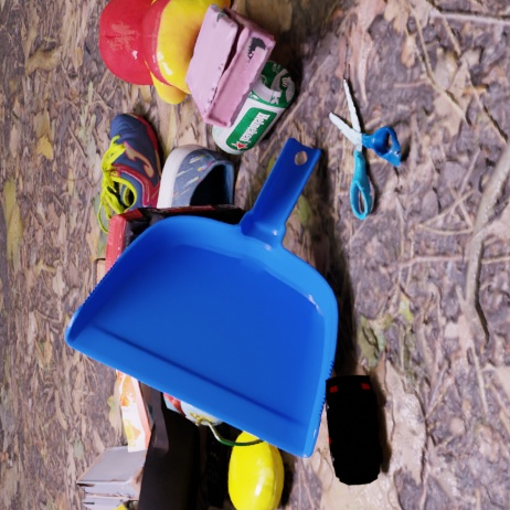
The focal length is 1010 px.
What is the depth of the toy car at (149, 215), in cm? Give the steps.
Edges: (103, 261), (243, 209)
Actual size parallel to the image plane ≈ 14.8 cm
Size in pixels = sqrt((243 - 103)^2 + (261 - 209)^2) = 149 px
Distance from the camera = focal length * actual size / size in pixels = 1010 * 14.8 / 149 = 100.3 cm
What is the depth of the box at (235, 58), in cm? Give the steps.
Edges: (254, 22), (204, 122)
Actual size parallel to the image plane ≈ 10.6 cm
Size in pixels = sqrt((254 - 204)^2 + (122 - 22)^2) = 112 px
Distance from the camera = focal length * actual size / size in pixels = 1010 * 10.6 / 112 = 95.6 cm
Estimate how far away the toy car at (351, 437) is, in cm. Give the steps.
Edges: (351, 375), (359, 485)
Actual size parallel to the image plane ≈ 9.3 cm
Size in pixels = sqrt((359 - 351)^2 + (485 - 375)^2) = 110 px
Distance from the camera = focal length * actual size / size in pixels = 1010 * 9.3 / 110 = 85.4 cm
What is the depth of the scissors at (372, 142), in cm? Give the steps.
Edges: (342, 80), (372, 211)
Actual size parallel to the image plane ≈ 11.2 cm
Size in pixels = sqrt((372 - 342)^2 + (211 - 80)^2) = 134 px
Distance from the camera = focal length * actual size / size in pixels = 1010 * 11.2 / 134 = 84.4 cm
